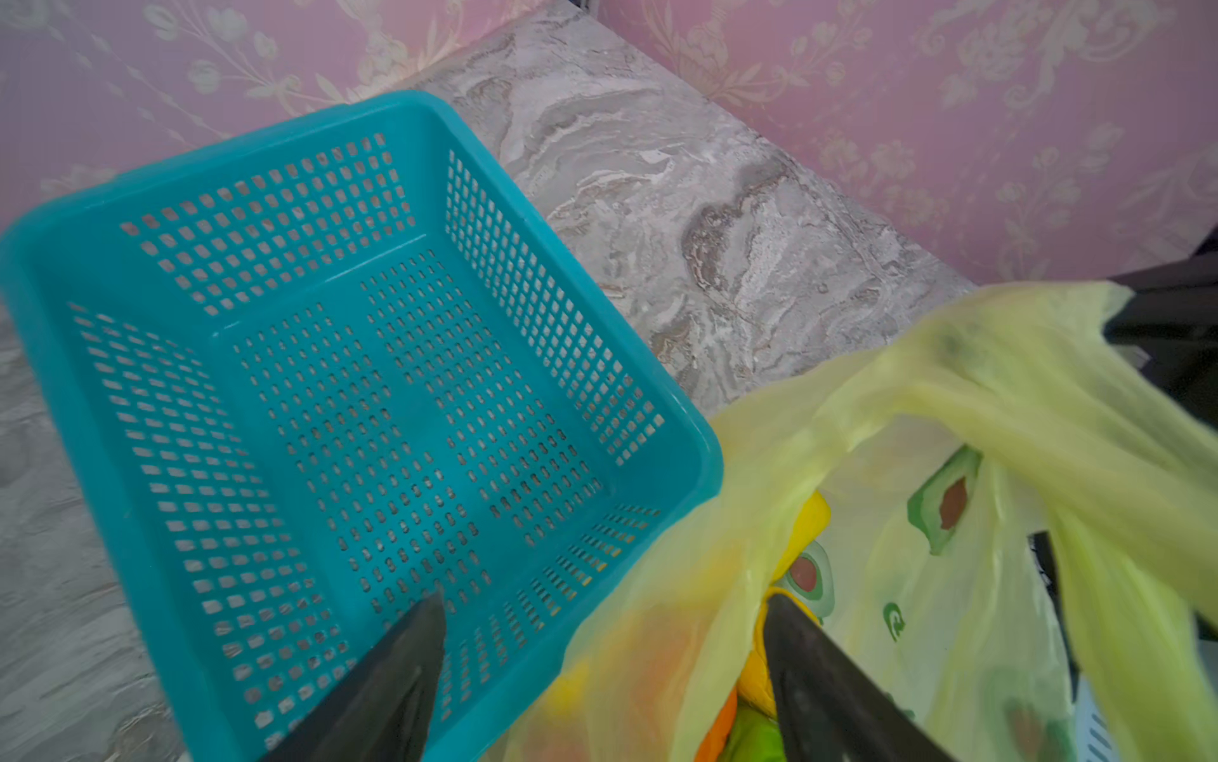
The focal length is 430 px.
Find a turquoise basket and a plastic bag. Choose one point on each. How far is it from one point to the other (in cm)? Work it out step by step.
Turquoise basket: pixel (365, 408), depth: about 32.7 cm
Plastic bag: pixel (1004, 376), depth: about 12.7 cm
Difference across the image: about 30.3 cm
Depth difference = 32.7 - 12.7 = 20.0 cm
Straight-line distance = sqrt(difference across the image^2 + depth difference^2) = sqrt(30.3^2 + 20.0^2) = 36.3 cm
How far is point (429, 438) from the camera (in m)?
0.326
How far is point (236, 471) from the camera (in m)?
0.269
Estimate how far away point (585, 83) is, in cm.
52.0
